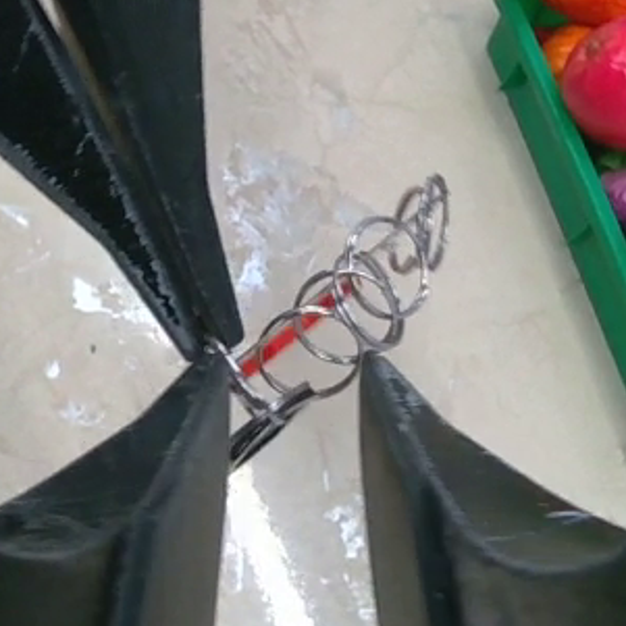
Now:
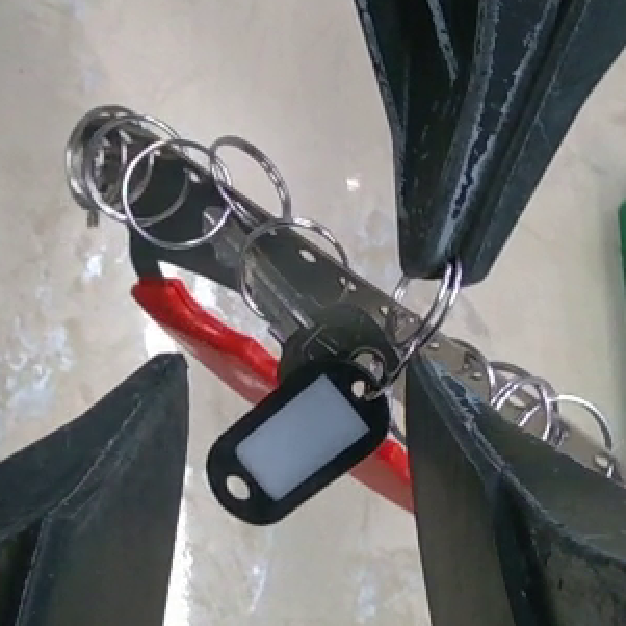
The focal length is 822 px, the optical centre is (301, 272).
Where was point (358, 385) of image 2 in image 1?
moved
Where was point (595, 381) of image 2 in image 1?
[517, 231]
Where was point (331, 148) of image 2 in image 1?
hidden
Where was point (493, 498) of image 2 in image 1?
on the gripper
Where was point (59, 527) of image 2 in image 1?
on the gripper
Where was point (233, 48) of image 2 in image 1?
hidden
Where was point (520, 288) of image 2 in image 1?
[409, 167]
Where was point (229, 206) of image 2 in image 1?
moved
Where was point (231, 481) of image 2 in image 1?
moved
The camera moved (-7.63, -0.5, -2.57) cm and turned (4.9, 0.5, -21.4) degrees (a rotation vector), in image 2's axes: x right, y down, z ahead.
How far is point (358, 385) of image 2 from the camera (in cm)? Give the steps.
Same point in image 1: it moved, so can't triangulate
Depth by eye: about 15.0 cm
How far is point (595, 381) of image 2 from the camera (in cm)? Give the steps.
Same point in image 1: (517, 231)
Lens distortion: small
Corrected for the turn = (517, 231) rotated by (-4.9, -0.5, 21.4) degrees = (497, 380)
Disparity in x = 497 - 595 = -98 px
Pixels from centre = 497 - 301 = 196 px
Depth = (focal length * move right - pixels from centre * move ahead) / disparity = (822 * (-7.63) - 196 * (-2.57)) / (-98) = (-6271.86 - (-503.72)) / (-98) = -5768.14 / (-98) = 58.9 cm
